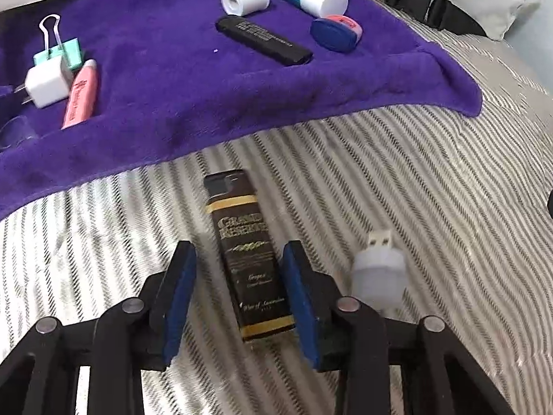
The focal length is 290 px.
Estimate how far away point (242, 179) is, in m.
0.14
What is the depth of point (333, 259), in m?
0.12
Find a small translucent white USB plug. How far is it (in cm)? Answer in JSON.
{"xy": [379, 269], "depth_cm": 10.0}
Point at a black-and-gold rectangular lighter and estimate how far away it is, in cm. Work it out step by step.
Location: (243, 221)
Edges: (221, 260), (273, 246)
Apparent size = √((273 - 221)² + (260 - 246)²) = 54 px
True size ≈ 2.1 cm
Depth = focal length · true size / apparent size = 290 · 2.1 / 54 = 11.3 cm
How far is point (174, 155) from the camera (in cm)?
15.2
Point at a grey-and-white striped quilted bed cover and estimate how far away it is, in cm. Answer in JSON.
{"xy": [458, 201], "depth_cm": 13.6}
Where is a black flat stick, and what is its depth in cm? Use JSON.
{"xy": [264, 40], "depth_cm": 19.3}
